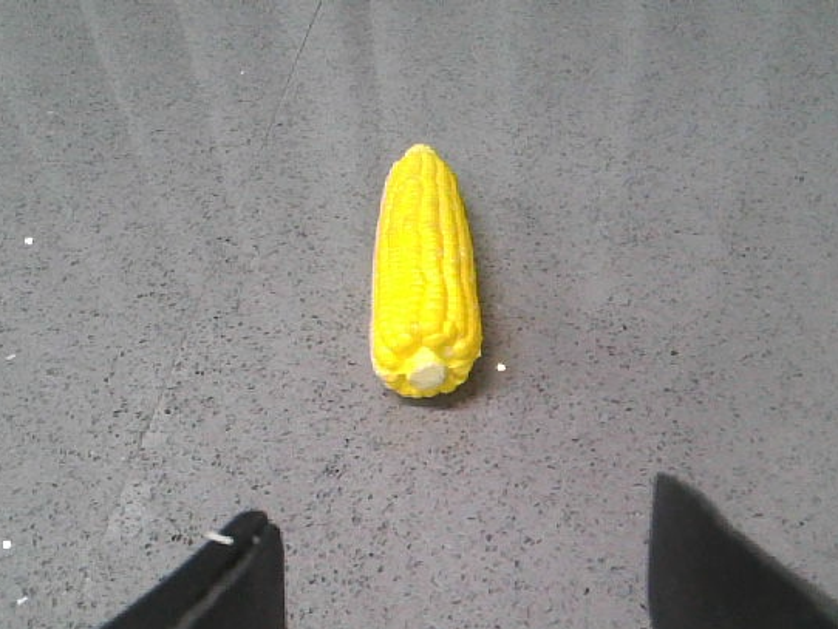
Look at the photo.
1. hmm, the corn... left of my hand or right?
left
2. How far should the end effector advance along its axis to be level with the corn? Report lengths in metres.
Estimated 0.216m.
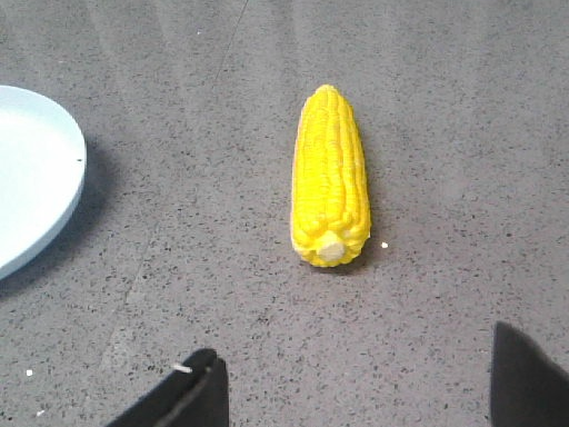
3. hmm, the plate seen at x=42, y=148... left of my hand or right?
left
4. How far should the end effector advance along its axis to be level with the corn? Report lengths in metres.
Estimated 0.217m.
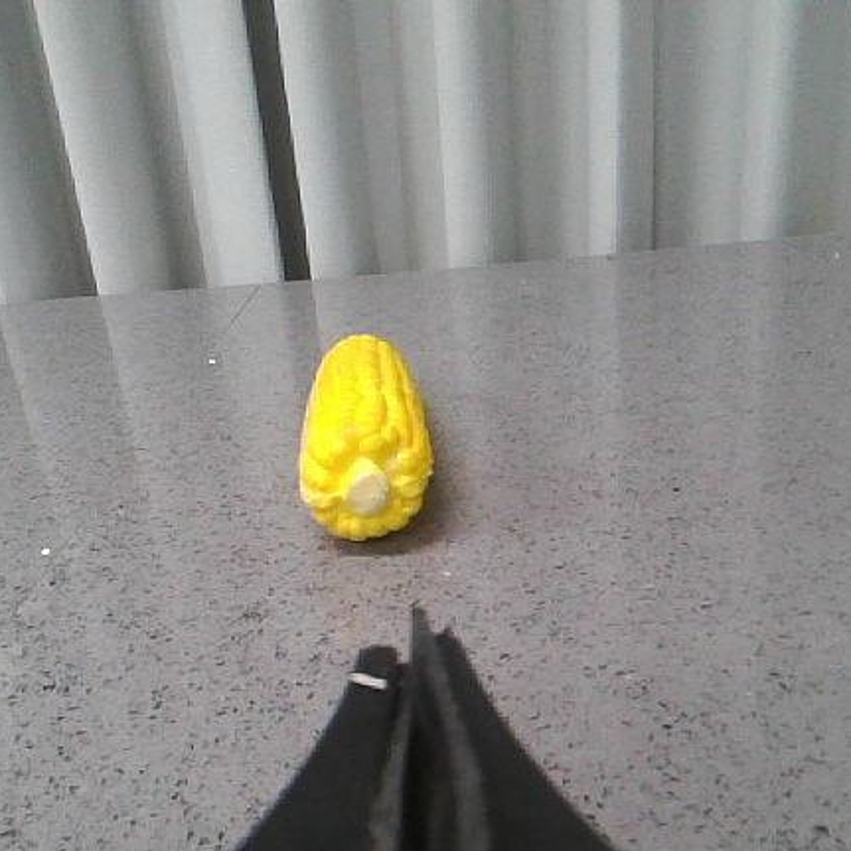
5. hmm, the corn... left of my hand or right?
left
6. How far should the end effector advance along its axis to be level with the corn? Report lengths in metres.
Estimated 0.213m.
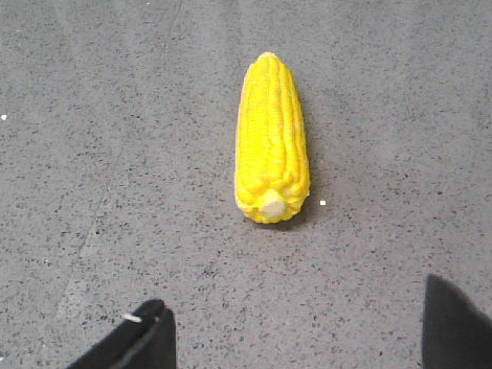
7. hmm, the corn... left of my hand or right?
left
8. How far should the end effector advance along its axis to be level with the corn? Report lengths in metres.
Estimated 0.206m.
